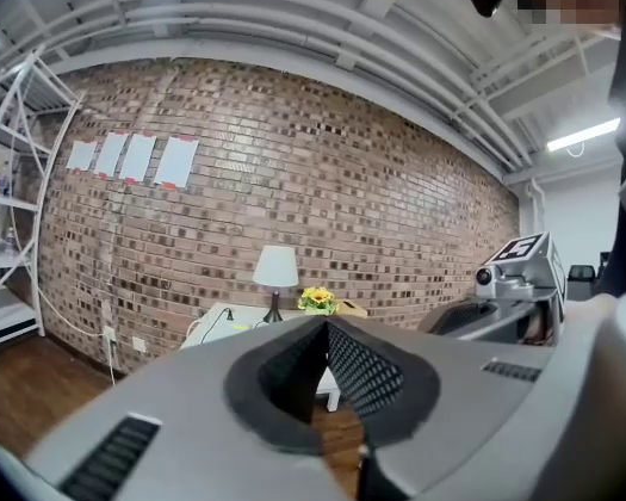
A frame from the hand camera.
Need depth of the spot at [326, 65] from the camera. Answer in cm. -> 98.2
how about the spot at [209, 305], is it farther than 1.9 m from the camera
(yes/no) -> no
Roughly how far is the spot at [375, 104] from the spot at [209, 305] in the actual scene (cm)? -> 184.5
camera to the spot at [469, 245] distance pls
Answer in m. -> 1.439
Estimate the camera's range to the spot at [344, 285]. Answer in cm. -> 111.8
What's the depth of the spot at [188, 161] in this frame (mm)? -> 848
